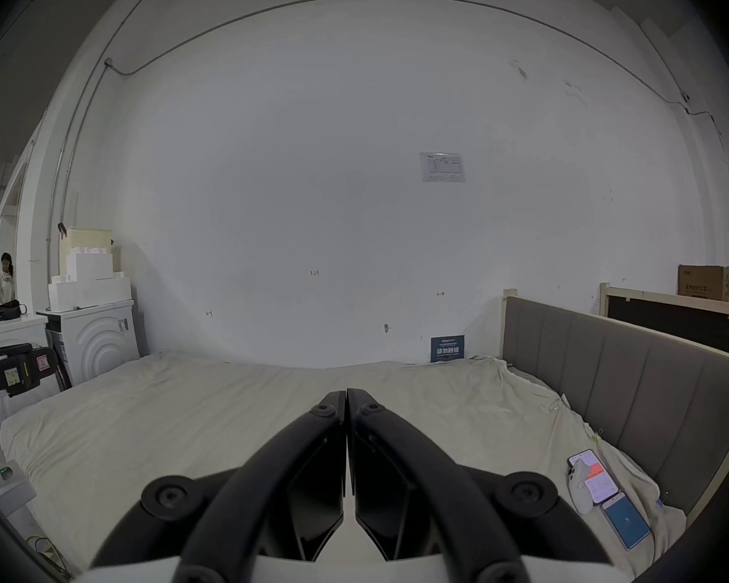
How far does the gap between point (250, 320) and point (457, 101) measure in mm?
1672

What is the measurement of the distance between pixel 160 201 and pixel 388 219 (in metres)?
1.45

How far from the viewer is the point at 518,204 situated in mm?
1123

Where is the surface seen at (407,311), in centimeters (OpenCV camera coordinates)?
(20.9, 9.7, 119.6)

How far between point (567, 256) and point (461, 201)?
73.2 centimetres

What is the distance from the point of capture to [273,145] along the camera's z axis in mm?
1135

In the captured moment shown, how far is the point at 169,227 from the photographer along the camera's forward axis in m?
1.20

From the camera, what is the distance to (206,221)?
118.6 centimetres

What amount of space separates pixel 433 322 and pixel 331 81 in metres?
1.44

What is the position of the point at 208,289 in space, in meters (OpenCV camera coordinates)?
(-0.869, -0.009, 1.221)

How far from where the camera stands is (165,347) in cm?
126.8

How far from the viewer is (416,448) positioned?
0.209 feet

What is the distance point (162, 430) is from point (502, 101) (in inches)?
86.19

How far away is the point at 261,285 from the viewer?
120.7 cm

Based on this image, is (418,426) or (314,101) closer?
(418,426)

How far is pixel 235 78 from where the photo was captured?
3.572 feet

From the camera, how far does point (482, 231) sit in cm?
114.7

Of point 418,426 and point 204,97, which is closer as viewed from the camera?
point 418,426

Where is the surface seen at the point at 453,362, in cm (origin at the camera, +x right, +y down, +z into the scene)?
(42.6, 33.7, 112.2)

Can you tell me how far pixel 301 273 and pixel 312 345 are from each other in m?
0.36
